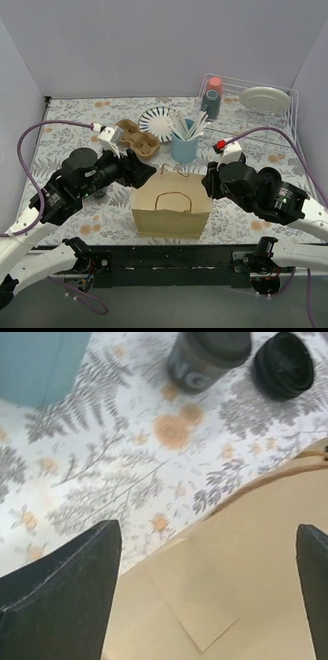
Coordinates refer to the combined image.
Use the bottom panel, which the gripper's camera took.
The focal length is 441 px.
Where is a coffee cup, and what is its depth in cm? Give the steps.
Location: (208, 342)
Endpoints: (178, 336), (246, 359)
Size in pixels = √((246 − 178)² + (359 − 336)²) = 72 px
Actual size ≈ 8.0 cm
Depth = focal length × actual size / size in pixels = 441 × 8.0 / 72 = 49.0 cm
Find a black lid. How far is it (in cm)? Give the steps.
Location: (283, 365)
Endpoints: (265, 342), (300, 394)
Size in pixels = √((300 − 265)² + (394 − 342)²) = 63 px
Actual size ≈ 8.6 cm
Depth = focal length × actual size / size in pixels = 441 × 8.6 / 63 = 60.2 cm
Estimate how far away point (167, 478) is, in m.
0.510
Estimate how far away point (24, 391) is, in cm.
43.8
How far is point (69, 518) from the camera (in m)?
0.441
